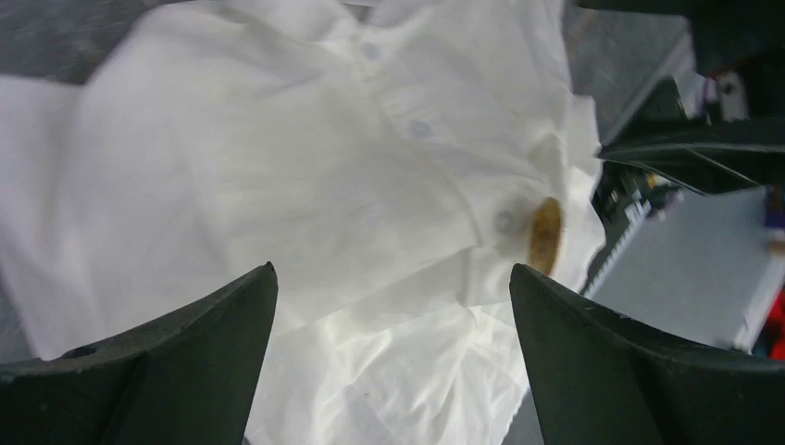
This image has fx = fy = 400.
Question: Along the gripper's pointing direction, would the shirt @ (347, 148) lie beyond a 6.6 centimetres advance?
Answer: yes

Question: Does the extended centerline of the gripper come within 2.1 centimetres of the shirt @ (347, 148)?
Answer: no

